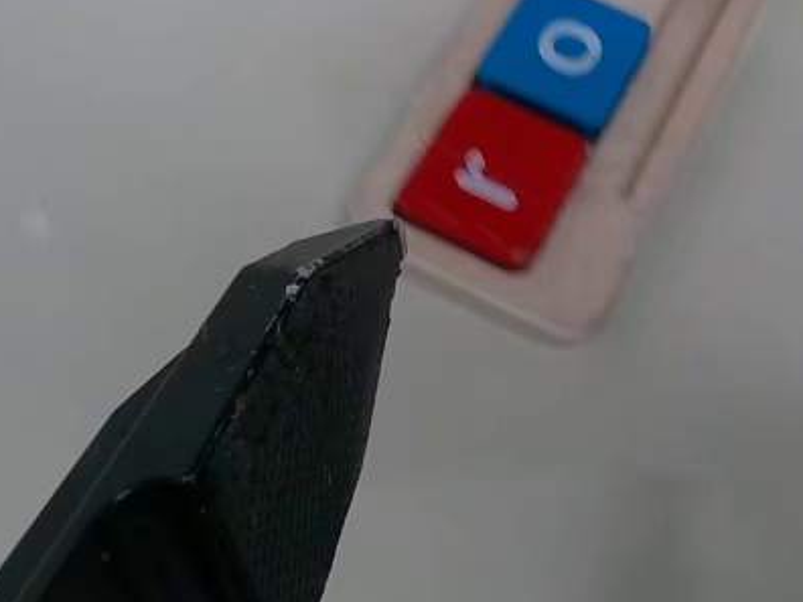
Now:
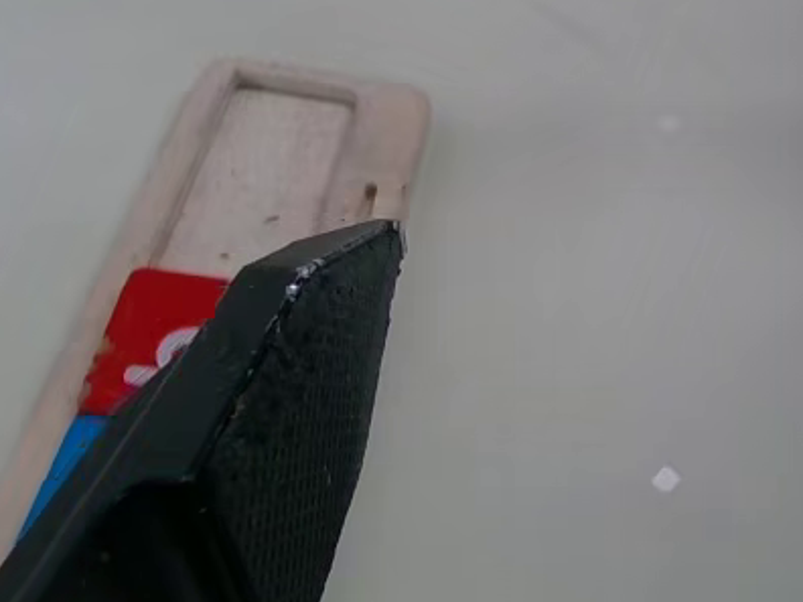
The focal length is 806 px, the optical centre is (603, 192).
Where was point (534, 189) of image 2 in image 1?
out of view
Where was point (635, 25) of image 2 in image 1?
out of view
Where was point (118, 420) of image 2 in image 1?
on the gripper
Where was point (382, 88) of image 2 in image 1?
out of view
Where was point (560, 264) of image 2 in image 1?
out of view
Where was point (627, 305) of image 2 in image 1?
out of view
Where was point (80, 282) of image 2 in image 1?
out of view
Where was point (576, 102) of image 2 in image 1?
out of view
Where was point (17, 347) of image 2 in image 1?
out of view
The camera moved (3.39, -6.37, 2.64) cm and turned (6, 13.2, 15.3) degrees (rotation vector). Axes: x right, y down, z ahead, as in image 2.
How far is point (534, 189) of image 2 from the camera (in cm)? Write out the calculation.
Same point in image 1: out of view, so can't triangulate
Depth ≈ 19.6 cm
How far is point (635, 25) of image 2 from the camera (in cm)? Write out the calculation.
Same point in image 1: out of view, so can't triangulate
Depth ≈ 22.9 cm
